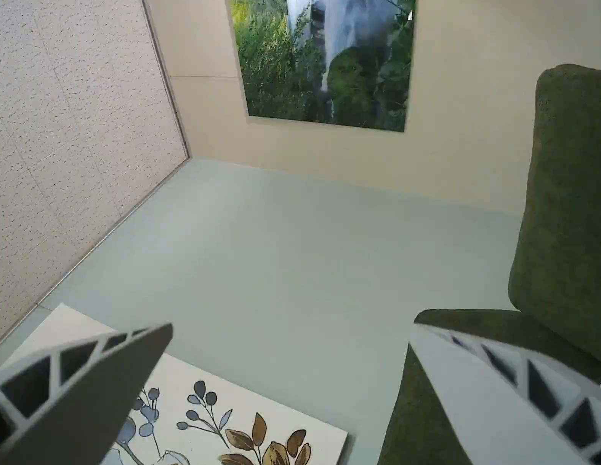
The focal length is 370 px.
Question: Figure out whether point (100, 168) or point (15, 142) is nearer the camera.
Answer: Point (15, 142)

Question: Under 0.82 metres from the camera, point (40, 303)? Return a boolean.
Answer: False

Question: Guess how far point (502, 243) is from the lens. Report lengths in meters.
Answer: 1.58 metres

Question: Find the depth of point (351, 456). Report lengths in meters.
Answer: 1.01 metres

